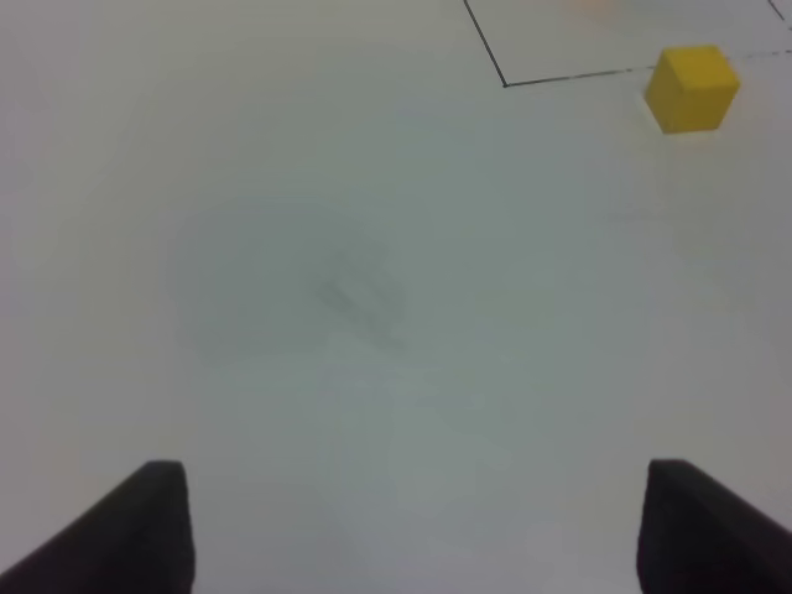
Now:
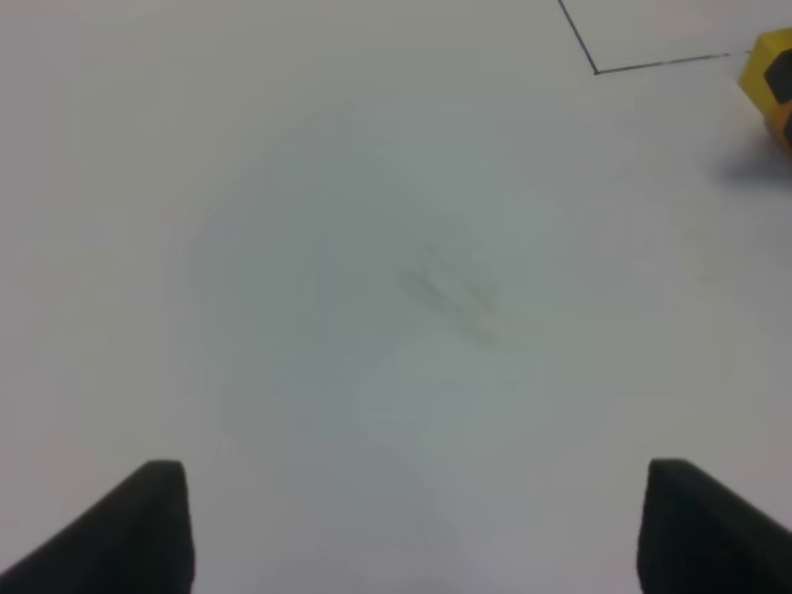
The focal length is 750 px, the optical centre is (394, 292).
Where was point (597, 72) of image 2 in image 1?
[505, 85]
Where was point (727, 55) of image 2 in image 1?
[630, 70]
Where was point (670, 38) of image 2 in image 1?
[577, 54]
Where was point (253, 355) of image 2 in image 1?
[159, 370]
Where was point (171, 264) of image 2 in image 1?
[72, 276]
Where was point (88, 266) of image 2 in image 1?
out of view
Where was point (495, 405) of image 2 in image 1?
[408, 415]
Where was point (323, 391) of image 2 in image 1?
[233, 406]
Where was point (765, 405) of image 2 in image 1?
[665, 409]
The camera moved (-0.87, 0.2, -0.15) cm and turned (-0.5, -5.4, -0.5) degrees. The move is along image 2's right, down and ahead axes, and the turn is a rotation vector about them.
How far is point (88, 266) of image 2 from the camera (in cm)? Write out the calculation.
Match in image 1: out of view, so can't triangulate
Estimated depth: about 42.4 cm
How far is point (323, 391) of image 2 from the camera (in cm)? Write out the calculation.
Match in image 1: (233, 406)
Lens distortion: small
With the camera's turn undone = (233, 406) rotated by (0.5, 5.4, 0.5) degrees = (305, 397)
Parallax in x = 305 - 323 = -18 px
Pixels from centre = 305 - 394 = -89 px
Depth = (focal length * move right - pixels from centre * move ahead) / parallax = (750 * (-0.87) - (-89) * (-0.15)) / (-18) = (-652.5 - 13.35) / (-18) = -665.85 / (-18) = 37.0 cm
